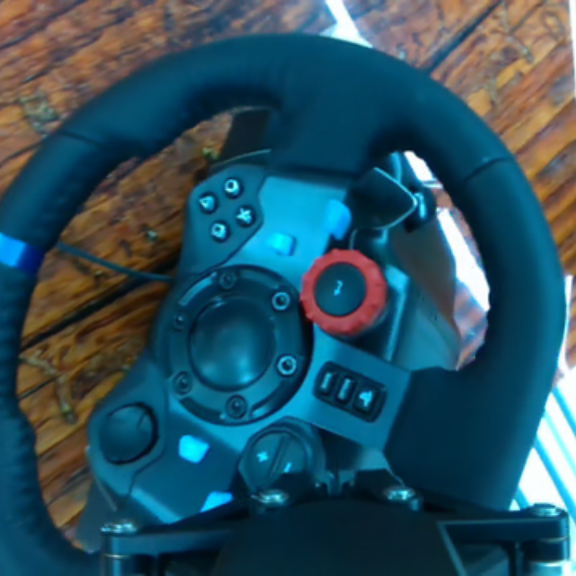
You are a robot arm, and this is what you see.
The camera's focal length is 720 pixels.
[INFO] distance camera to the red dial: 0.295 m.
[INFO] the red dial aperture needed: 0.035 m.
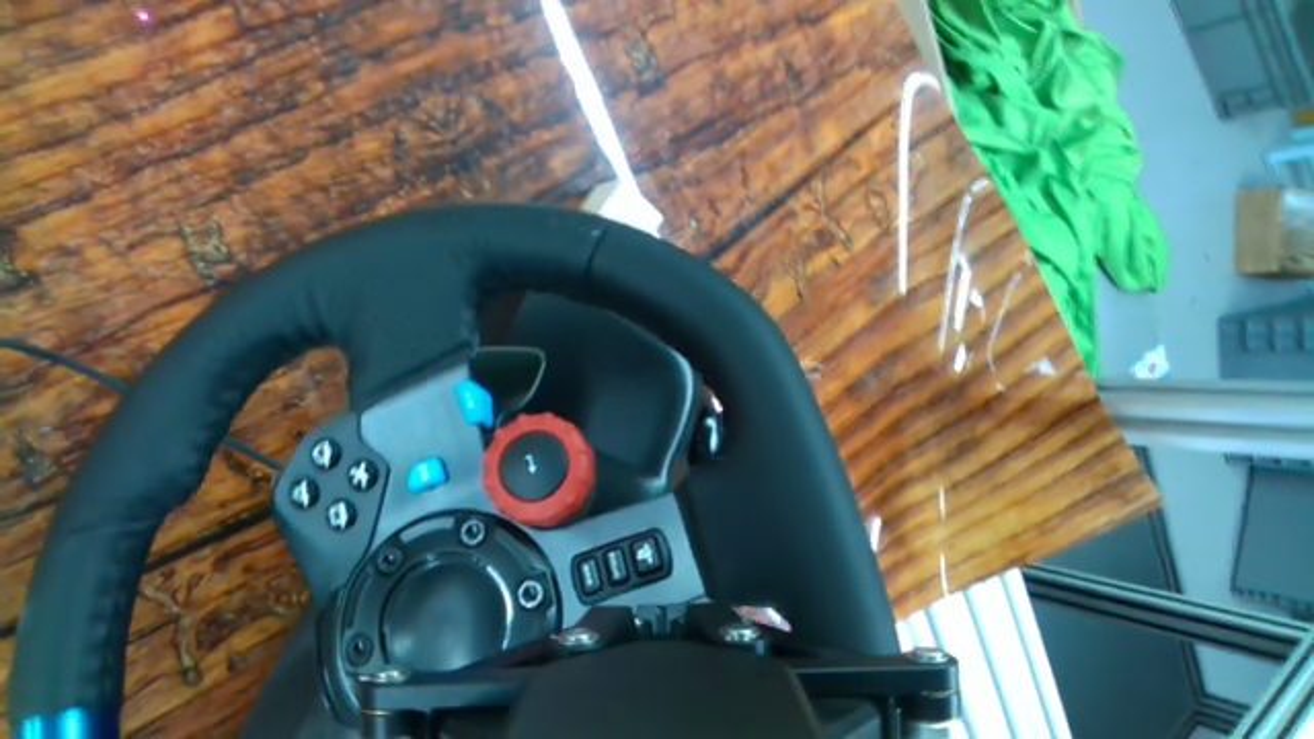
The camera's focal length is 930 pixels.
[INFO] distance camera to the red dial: 0.294 m.
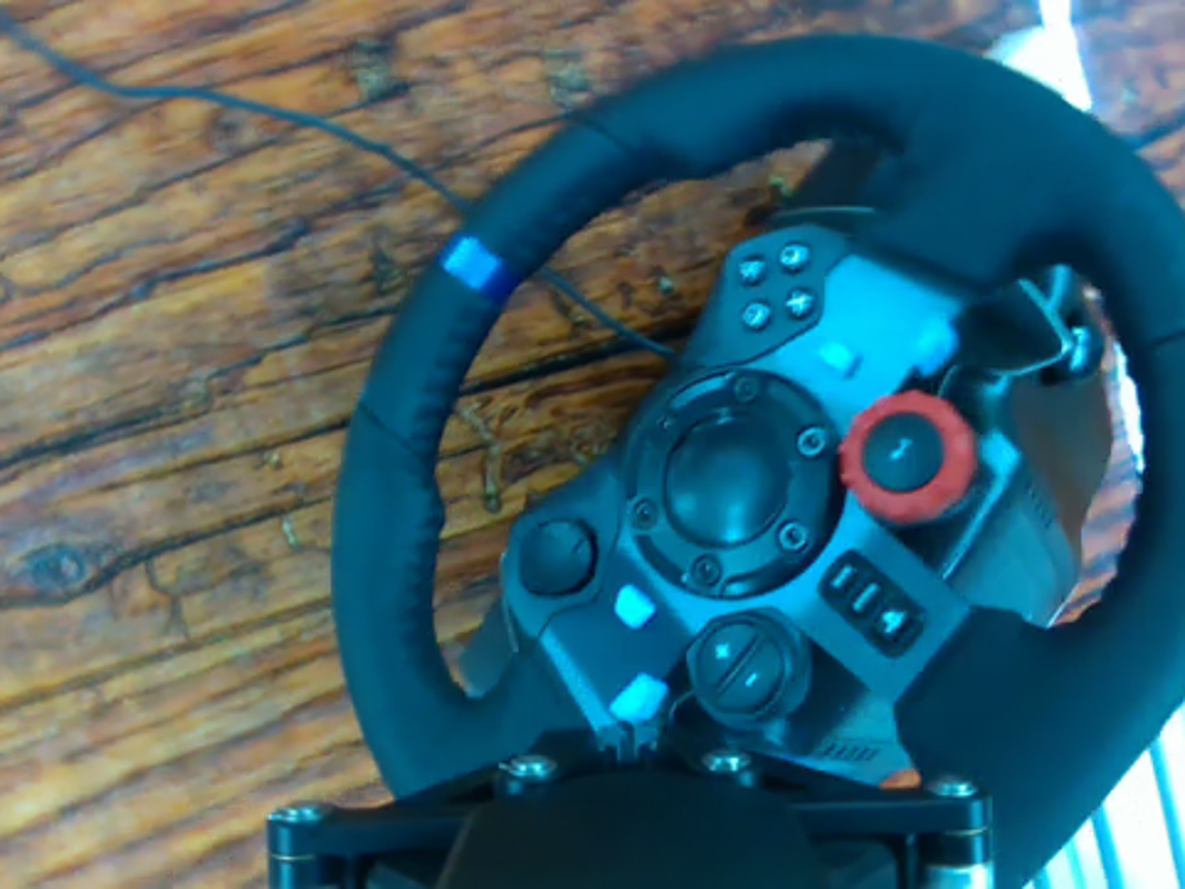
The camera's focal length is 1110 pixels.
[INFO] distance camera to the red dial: 0.300 m.
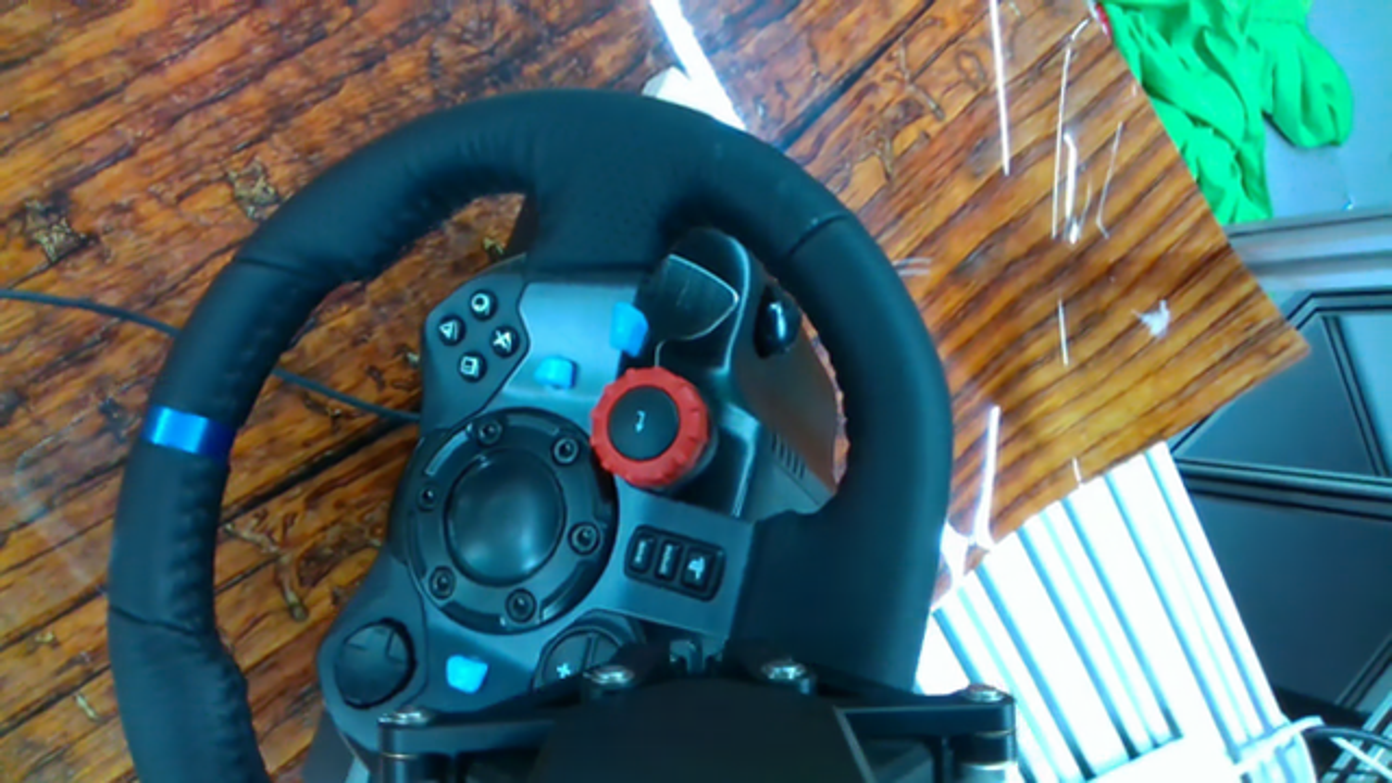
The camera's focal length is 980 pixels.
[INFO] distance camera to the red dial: 0.288 m.
